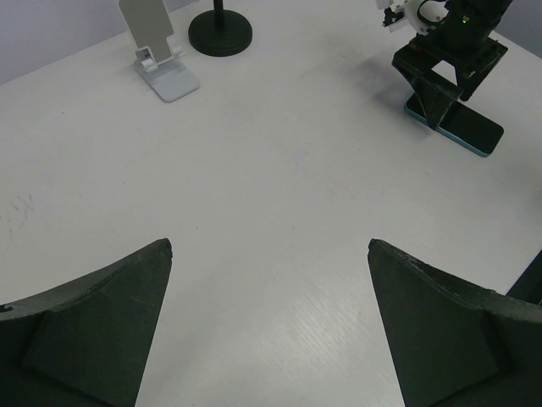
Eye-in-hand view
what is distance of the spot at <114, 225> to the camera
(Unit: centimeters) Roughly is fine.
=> 41 cm.
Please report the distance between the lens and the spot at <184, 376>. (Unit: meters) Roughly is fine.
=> 0.33 m.
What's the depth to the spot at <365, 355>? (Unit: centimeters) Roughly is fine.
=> 35 cm.
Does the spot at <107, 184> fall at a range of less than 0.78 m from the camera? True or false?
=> True.
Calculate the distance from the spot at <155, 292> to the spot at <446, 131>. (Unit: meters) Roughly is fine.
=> 0.50 m.
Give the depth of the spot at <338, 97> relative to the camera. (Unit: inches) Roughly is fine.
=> 21 in.
